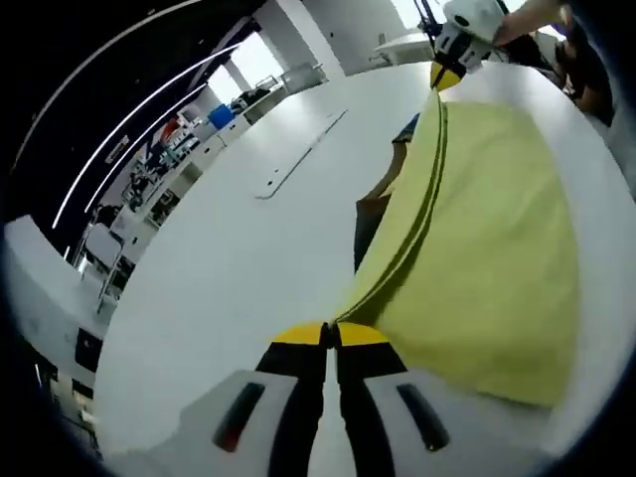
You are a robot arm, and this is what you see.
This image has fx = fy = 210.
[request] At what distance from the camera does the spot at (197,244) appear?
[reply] 36.1 centimeters
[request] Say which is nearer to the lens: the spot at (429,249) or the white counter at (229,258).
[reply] the spot at (429,249)
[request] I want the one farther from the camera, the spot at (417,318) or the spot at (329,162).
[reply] the spot at (329,162)
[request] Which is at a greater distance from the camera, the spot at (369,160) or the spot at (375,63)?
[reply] the spot at (375,63)
